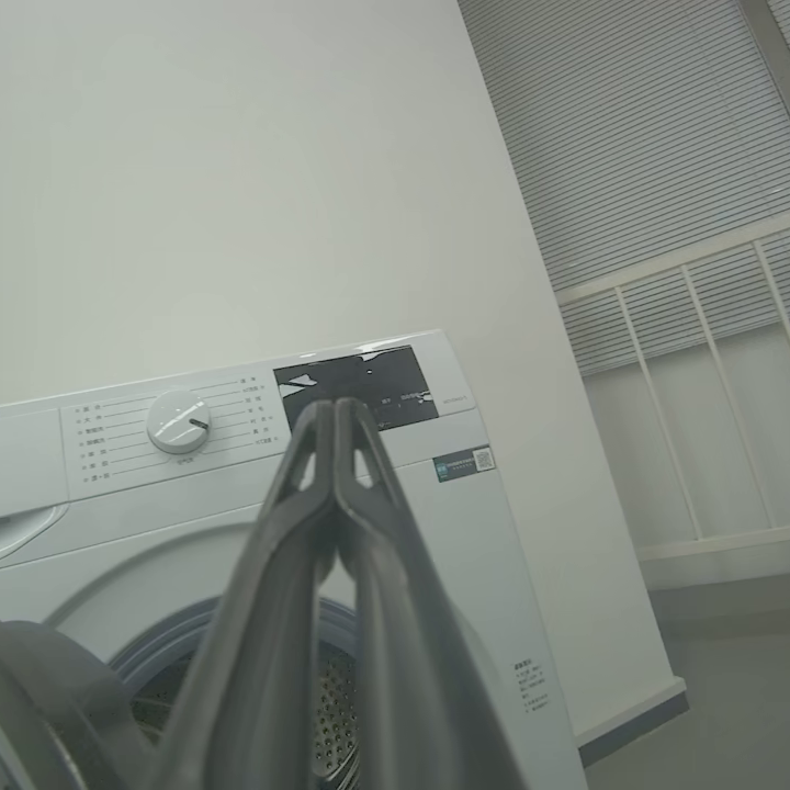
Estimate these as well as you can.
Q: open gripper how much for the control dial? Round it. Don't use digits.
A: two inches
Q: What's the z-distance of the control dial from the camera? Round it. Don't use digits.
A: nineteen inches
